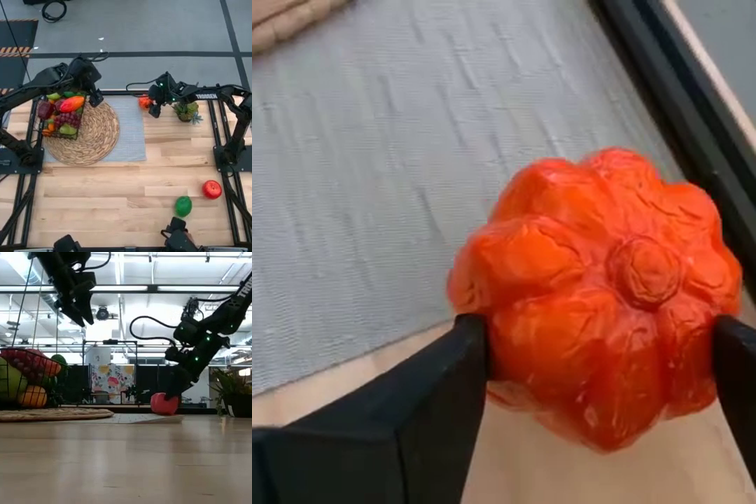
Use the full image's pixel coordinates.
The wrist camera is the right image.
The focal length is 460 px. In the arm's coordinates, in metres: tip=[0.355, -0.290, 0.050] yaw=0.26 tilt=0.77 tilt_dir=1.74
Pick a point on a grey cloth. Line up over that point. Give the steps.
Grey cloth: pixel (328, 209)
Going straight down, the gripper lands at: (606, 332)
Offset right in the image ≈ -0.091 m
Offset up in the image ≈ 0.053 m
Image right, in the arm's axes = (cos(yaw), sin(yaw)) = (cos(0.26), sin(0.26)) = (0.966, 0.257)
Image up, in the arm's axes = (-sin(yaw), cos(yaw)) = (-0.257, 0.966)
Move = offset right × image right + offset up × image up = -0.091 × (0.966, 0.257) + 0.053 × (-0.257, 0.966) = (-0.102, 0.028) m
Target = tip + move = (0.355, -0.290) + (-0.102, 0.028) = (0.253, -0.262) m
Distance to move = √((-0.102)² + 0.028²) = 0.106 m
Lined up before moving (within 0.02 m)? 0.106 ≥ 0.02, so no
